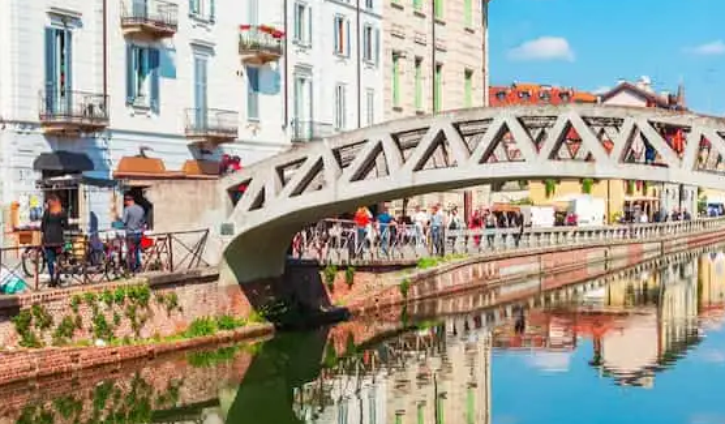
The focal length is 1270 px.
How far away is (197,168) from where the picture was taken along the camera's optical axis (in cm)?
3487

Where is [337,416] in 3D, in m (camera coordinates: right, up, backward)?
(-0.36, -3.21, -20.41)

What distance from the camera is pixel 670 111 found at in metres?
21.9

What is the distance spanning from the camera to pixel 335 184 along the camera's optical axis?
24.9 metres

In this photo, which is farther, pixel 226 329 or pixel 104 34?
pixel 104 34

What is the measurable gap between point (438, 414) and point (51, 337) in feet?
21.0

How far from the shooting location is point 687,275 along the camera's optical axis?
4768 cm

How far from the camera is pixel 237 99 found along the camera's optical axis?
122 ft

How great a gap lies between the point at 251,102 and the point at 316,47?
4788 millimetres

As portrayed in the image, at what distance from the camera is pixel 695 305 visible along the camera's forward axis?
119 feet

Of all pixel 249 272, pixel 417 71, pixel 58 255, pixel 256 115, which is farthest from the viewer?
pixel 417 71

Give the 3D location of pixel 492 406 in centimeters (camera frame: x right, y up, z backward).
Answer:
(218, -323, -2125)

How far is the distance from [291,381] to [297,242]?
9.88 metres

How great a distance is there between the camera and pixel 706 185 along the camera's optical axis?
21754mm

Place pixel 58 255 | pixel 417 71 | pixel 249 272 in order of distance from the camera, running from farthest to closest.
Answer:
1. pixel 417 71
2. pixel 249 272
3. pixel 58 255

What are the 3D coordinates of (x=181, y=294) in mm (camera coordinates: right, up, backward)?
(-3423, -1557, -25227)

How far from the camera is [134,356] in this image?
911 inches

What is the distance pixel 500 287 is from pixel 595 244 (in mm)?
13424

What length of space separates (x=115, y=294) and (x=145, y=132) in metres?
10.3

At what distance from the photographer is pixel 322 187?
25511 millimetres

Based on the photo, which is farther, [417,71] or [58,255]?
[417,71]

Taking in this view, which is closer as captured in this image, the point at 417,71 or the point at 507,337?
the point at 507,337

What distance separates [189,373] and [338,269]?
918 centimetres
